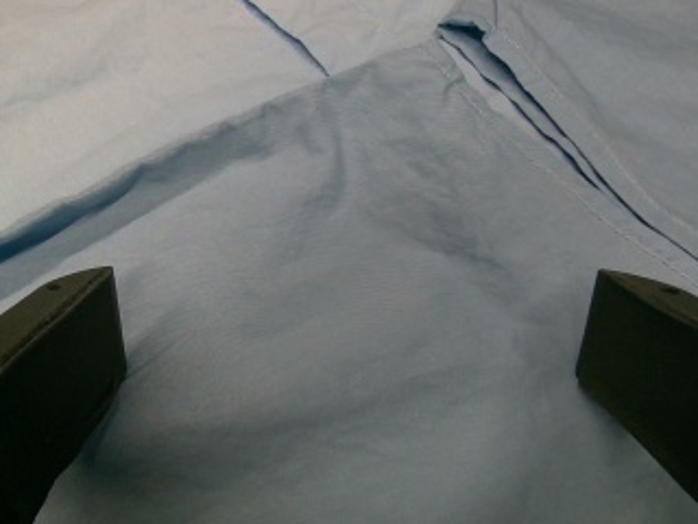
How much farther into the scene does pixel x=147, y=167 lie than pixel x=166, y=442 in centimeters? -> 4.5
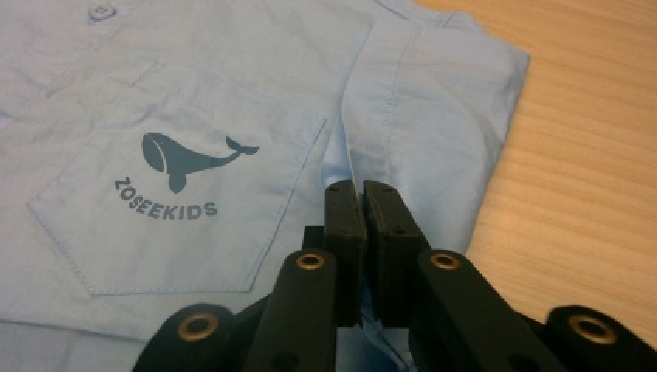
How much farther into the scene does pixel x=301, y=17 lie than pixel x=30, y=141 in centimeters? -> 5.3
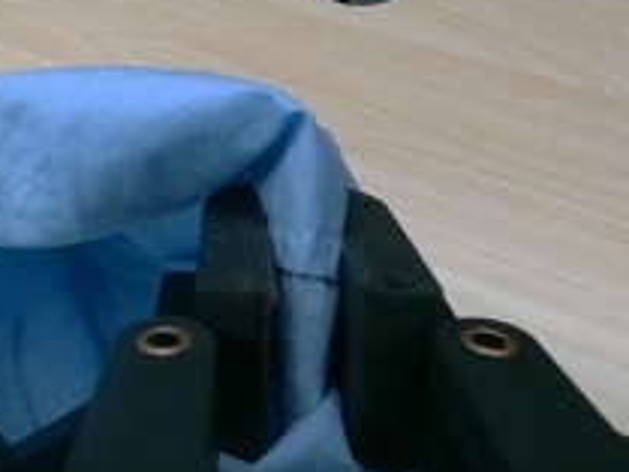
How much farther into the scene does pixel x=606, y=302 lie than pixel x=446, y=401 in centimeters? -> 15.5
